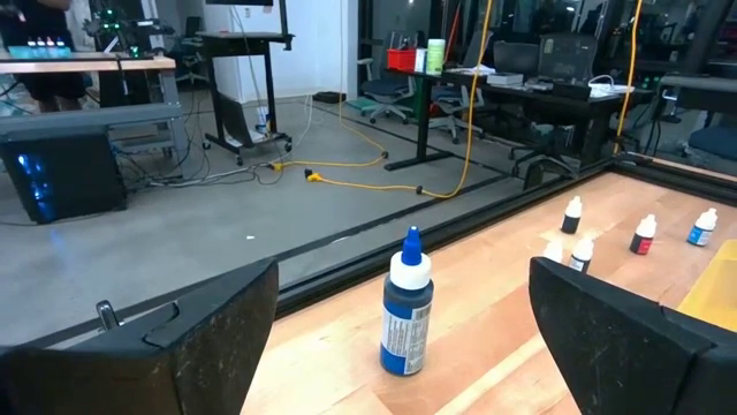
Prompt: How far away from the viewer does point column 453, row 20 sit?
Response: 321 cm.

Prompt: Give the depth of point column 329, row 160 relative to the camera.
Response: 304 cm.

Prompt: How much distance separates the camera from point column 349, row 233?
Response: 203 cm.

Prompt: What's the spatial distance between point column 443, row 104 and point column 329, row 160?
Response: 133 cm.

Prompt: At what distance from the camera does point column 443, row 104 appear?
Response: 360 cm.

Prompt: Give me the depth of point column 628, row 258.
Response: 44 cm.

